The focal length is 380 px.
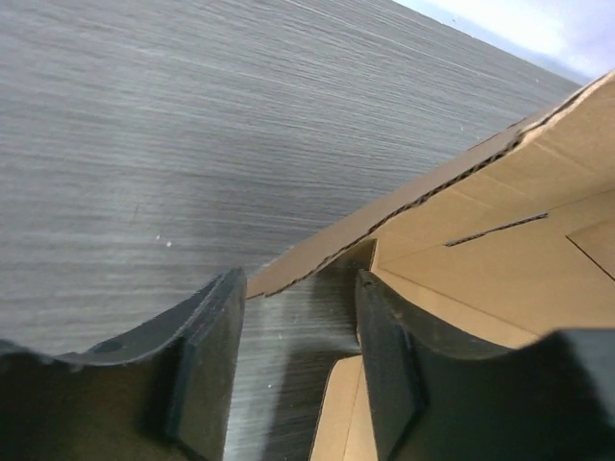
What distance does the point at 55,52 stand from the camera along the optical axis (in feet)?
0.636

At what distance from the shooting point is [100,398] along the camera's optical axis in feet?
0.159

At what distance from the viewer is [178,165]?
21.3 cm

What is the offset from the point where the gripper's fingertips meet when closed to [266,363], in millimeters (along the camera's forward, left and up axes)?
(67, 21, -57)

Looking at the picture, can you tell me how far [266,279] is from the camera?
20.8cm

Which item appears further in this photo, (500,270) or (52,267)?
(500,270)

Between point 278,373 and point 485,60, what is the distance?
1.173ft

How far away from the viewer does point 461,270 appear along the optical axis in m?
0.235

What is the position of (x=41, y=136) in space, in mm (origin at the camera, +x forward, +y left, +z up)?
(184, 132, 47)

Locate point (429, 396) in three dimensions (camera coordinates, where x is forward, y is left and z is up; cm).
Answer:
(6.1, -1.9, -2.6)

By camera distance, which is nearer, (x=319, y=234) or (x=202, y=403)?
(x=202, y=403)

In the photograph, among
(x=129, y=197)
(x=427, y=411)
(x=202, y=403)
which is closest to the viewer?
(x=427, y=411)

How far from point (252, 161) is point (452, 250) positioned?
0.130 m

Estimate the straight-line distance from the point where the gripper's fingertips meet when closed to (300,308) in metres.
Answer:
0.088

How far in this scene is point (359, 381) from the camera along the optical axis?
23.9cm

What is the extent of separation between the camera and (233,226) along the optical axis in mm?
222

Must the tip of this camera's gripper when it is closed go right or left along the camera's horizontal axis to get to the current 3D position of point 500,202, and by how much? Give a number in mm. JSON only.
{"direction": "right", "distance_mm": 84}

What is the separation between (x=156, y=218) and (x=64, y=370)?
6.78 inches

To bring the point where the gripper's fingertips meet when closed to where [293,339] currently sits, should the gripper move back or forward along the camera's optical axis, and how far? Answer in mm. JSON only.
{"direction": "forward", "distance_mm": 77}

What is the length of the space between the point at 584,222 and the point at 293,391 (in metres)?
0.171

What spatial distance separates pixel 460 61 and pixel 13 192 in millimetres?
366

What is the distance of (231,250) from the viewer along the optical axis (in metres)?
0.219

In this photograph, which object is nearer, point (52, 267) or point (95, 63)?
point (52, 267)

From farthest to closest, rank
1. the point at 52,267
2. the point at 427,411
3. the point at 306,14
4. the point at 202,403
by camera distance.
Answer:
1. the point at 306,14
2. the point at 52,267
3. the point at 202,403
4. the point at 427,411

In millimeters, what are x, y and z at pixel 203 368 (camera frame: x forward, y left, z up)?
(85, 24, -31)

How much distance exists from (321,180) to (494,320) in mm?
179

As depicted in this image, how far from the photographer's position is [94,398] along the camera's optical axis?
0.047 m
